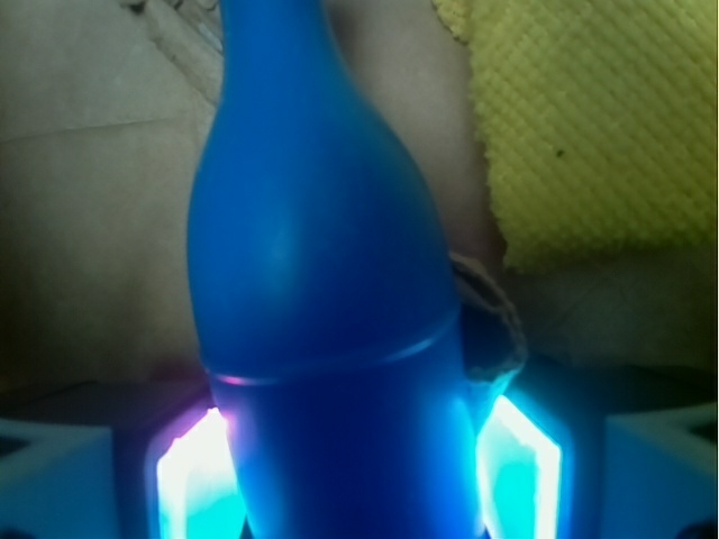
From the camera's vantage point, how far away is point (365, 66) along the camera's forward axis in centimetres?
7.7

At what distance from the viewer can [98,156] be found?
0.08 m

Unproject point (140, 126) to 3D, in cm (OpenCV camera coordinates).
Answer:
(-4.3, -3.2, 7.8)

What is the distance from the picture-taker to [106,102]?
7.8cm

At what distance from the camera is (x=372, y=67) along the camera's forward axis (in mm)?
77

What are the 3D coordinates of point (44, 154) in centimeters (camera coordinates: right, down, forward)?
(-7.0, -2.8, 8.1)

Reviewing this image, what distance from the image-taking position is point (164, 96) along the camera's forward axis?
7.6 cm

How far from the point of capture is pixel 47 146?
81mm

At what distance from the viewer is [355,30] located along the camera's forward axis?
0.08m

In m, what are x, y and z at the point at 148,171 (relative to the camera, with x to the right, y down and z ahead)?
(-0.042, -0.023, 0.079)

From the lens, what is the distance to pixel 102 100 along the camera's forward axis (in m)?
0.08

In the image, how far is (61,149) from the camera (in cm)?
8.1
